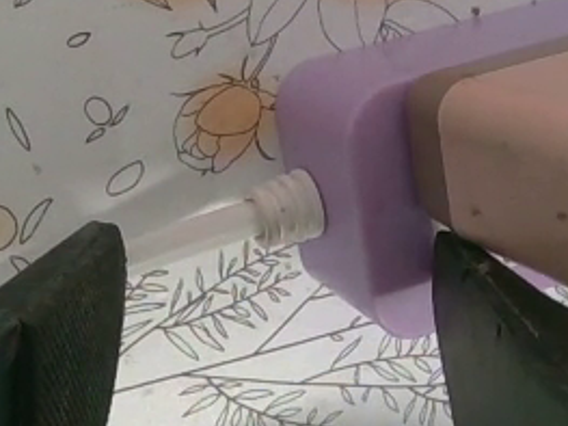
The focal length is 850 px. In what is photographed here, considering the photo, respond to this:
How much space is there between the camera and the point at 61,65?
150 millimetres

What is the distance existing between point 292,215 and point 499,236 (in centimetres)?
4.5

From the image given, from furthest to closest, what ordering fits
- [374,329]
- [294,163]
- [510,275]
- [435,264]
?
[374,329]
[294,163]
[435,264]
[510,275]

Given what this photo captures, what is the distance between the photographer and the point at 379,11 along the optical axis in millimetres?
171

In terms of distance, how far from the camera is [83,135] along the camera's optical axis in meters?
0.154

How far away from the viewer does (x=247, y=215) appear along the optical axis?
160 millimetres

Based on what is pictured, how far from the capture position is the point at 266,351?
0.182 metres

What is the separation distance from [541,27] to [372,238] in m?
0.055

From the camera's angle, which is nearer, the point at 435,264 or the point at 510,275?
the point at 510,275

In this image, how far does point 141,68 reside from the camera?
0.509 ft

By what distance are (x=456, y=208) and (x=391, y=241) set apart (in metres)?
0.019

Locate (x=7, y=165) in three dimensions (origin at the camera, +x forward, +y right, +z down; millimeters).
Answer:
(151, -50, -9)

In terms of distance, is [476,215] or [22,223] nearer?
[476,215]

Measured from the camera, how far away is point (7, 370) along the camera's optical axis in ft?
0.295

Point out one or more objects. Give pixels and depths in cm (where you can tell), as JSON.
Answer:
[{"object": "purple power strip", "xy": [368, 182], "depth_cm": 14.3}, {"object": "white cable", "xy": [212, 219]}]

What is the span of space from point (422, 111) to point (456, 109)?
1.0cm

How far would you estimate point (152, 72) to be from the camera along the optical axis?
156 mm

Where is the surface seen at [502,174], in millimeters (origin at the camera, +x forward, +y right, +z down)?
(118, 30, -6)
